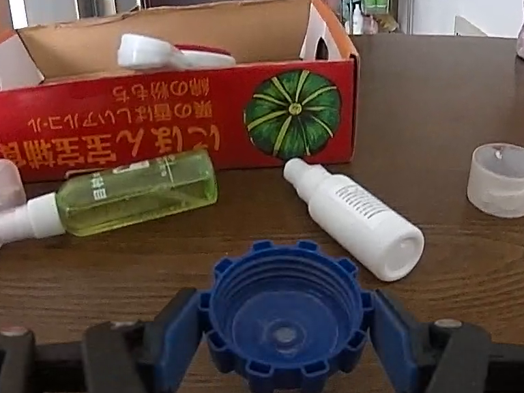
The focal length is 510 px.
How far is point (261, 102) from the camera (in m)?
0.300
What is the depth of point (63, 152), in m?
0.309
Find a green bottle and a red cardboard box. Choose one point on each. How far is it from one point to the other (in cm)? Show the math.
Green bottle: pixel (169, 184), depth ≈ 26.6 cm
Red cardboard box: pixel (63, 110), depth ≈ 29.3 cm
Gap in the image plane ≈ 8.9 cm
Depth gap = 29.3 - 26.6 = 2.7 cm
Straight-line distance = sqrt(gap in the image plane^2 + depth gap^2) = sqrt(8.9^2 + 2.7^2) = 9.3 cm
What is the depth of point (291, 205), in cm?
28.9
